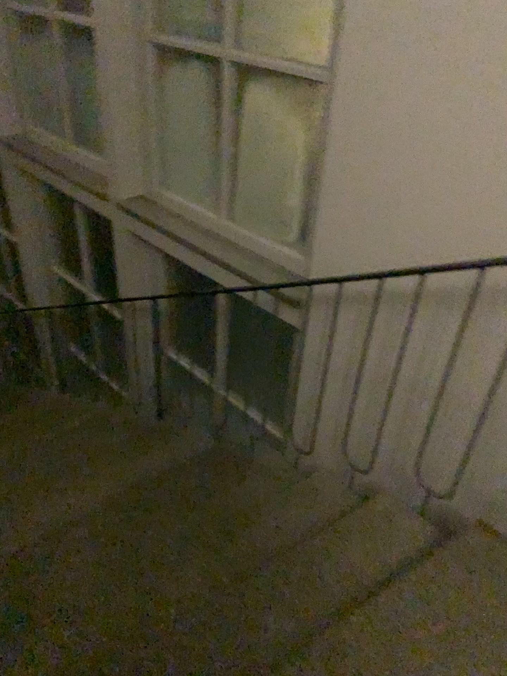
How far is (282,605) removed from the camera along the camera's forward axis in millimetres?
1554

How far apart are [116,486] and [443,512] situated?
153 cm

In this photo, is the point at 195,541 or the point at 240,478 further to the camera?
the point at 240,478

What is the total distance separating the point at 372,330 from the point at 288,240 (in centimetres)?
73

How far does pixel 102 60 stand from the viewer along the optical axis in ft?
10.1

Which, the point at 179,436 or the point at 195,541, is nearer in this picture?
the point at 195,541

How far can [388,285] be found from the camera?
2.17m

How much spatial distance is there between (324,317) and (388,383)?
0.41m

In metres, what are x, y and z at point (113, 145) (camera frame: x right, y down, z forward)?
(-0.82, -1.10, 3.32)

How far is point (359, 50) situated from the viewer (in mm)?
1885

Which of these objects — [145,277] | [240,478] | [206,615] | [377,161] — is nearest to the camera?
[206,615]

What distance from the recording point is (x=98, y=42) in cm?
302

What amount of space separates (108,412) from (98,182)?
62.8 inches

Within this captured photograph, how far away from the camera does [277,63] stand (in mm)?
2410

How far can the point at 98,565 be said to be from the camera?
2004mm

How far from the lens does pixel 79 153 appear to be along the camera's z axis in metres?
3.47

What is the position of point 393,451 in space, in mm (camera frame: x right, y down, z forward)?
(622, 533, 2469)

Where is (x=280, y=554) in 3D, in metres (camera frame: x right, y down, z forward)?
(0.09, 0.70, 1.74)

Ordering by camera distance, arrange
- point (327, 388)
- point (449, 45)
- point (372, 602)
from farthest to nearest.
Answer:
1. point (327, 388)
2. point (449, 45)
3. point (372, 602)

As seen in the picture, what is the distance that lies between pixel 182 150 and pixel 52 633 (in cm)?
240

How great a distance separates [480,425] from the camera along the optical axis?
206cm

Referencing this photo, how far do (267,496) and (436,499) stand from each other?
2.30ft

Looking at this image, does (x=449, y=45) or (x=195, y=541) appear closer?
(x=449, y=45)
